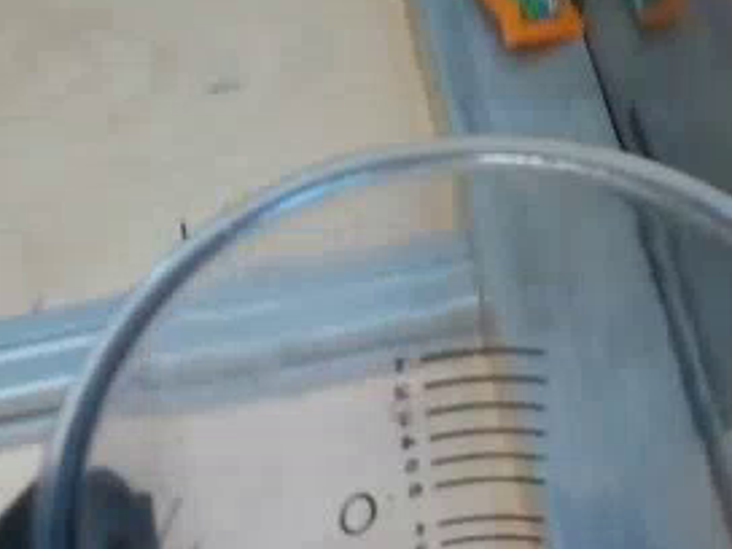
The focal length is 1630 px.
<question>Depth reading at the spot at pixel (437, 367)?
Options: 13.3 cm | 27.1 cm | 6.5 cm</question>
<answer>13.3 cm</answer>
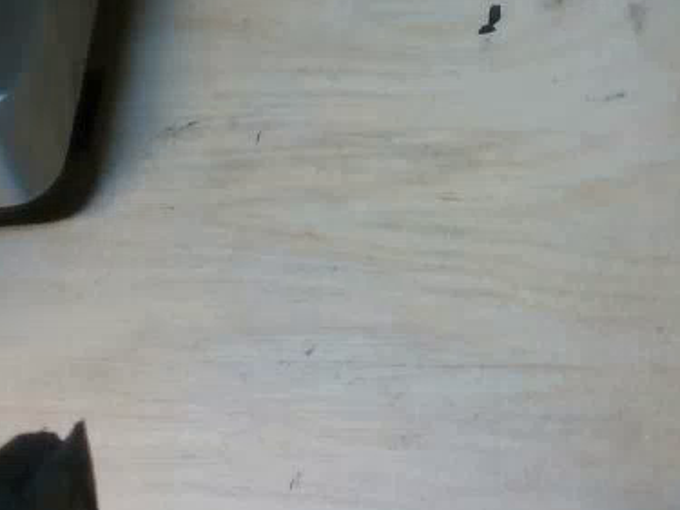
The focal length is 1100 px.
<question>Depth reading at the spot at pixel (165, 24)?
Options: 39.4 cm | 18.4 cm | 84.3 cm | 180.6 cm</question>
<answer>39.4 cm</answer>
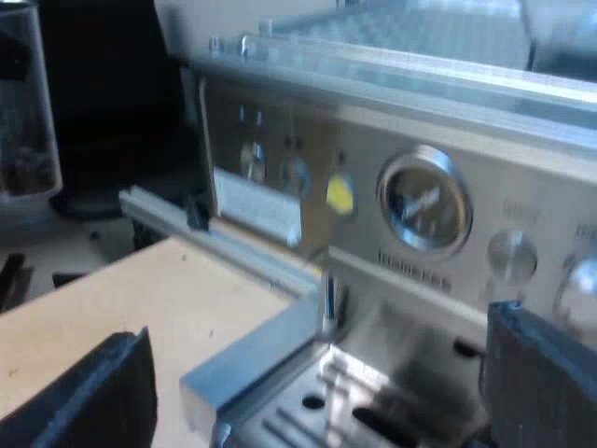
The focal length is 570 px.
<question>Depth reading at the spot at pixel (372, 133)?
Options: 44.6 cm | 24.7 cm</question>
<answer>24.7 cm</answer>
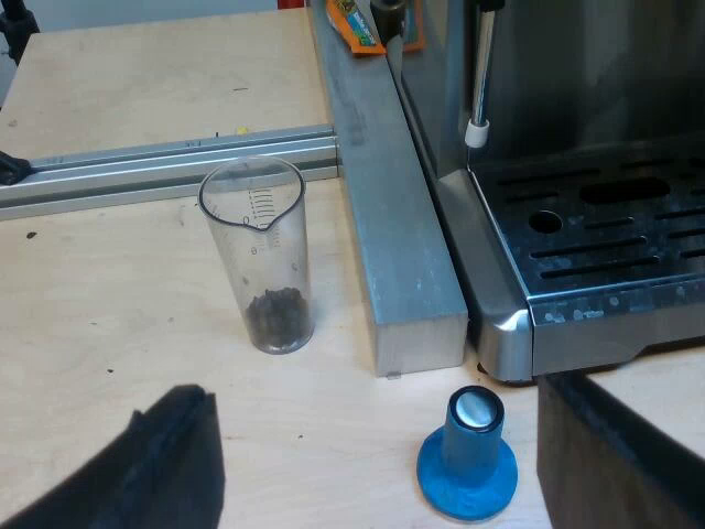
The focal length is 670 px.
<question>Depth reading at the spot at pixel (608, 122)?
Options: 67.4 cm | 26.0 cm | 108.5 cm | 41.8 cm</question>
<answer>41.8 cm</answer>
